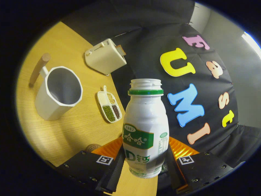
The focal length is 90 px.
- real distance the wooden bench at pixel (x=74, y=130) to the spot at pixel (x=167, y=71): 79 cm
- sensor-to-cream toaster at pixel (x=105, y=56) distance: 41 cm
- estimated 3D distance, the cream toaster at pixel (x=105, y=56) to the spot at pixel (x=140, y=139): 46 cm
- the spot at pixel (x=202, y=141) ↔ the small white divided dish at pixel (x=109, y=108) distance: 92 cm
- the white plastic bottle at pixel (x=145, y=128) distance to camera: 8 cm
